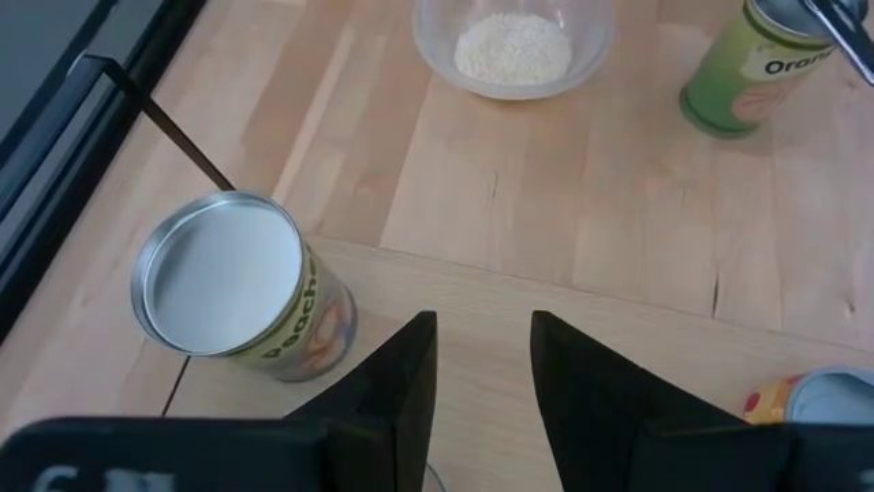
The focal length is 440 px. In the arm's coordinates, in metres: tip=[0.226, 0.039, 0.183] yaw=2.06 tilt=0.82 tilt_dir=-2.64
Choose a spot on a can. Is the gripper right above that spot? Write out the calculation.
Can: pixel (241, 299)
Where the gripper would land: (464, 408)
Offset right in the image ≈ -0.088 m
Offset up in the image ≈ 0.028 m
Image right, in the arm's axes = (cos(yaw), sin(yaw)) = (cos(2.06), sin(2.06)) = (-0.470, 0.883)
Image up, in the arm's axes = (-sin(yaw), cos(yaw)) = (-0.883, -0.470)
Move = offset right × image right + offset up × image up = -0.088 × (-0.470, 0.883) + 0.028 × (-0.883, -0.470) = (0.017, -0.091) m
New position = tip + move = (0.226, 0.039) + (0.017, -0.091) = (0.243, -0.052) m
Length of the move = √(0.017² + (-0.091)²) = 0.093 m
Lined up (within 0.02 m)? 0.093 ≥ 0.02, so no
